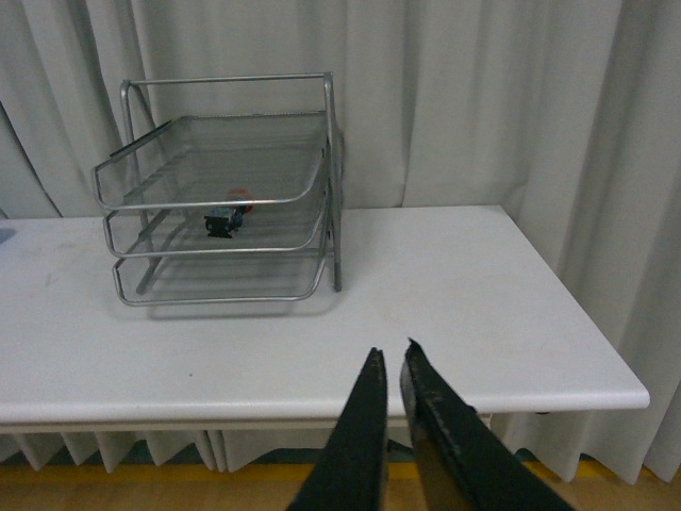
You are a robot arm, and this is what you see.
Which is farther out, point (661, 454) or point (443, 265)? point (661, 454)
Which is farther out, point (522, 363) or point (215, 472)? point (215, 472)
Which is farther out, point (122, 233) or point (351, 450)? point (122, 233)
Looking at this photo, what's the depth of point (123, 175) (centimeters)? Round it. 53 cm
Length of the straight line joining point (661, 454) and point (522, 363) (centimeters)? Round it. 81 cm
